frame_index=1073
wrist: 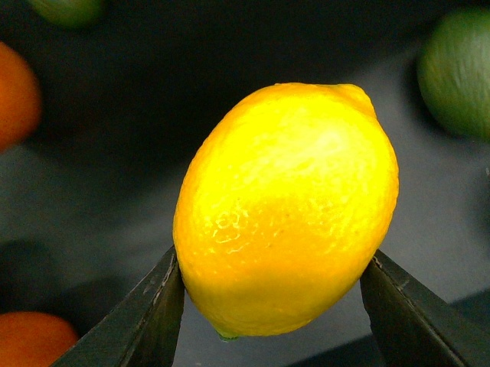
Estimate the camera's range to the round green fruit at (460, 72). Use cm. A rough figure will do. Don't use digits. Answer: seventeen centimetres
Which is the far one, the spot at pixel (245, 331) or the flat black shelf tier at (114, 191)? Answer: the flat black shelf tier at (114, 191)
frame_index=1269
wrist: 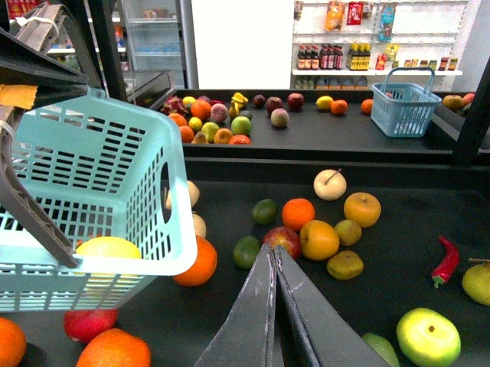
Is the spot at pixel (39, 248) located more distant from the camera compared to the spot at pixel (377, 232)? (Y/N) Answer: N
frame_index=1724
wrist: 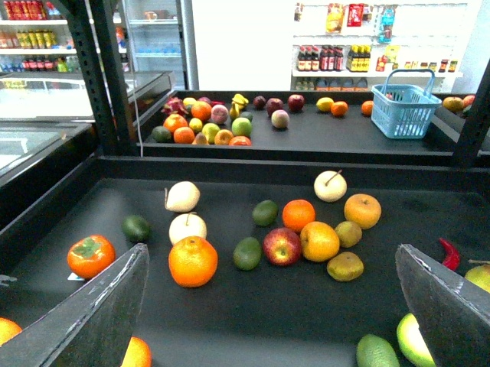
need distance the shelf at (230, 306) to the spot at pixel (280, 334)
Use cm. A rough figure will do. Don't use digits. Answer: eleven centimetres
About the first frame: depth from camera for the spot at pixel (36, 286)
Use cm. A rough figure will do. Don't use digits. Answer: twenty-eight centimetres
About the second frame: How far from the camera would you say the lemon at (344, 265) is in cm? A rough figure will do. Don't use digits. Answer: sixty-one centimetres
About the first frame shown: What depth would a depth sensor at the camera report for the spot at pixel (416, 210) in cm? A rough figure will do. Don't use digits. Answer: twenty-one centimetres
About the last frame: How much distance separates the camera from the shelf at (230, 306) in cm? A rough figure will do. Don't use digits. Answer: fifty-eight centimetres
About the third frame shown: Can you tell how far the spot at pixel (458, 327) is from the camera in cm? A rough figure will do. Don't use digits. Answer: seven centimetres
